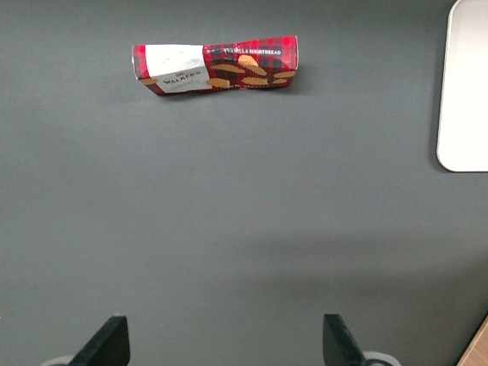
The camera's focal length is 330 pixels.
axial distance tip to the box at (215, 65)	11.9 inches
up-down alignment to the box, tool frame	7.6 inches up
left or right from the fingertips to the box	left
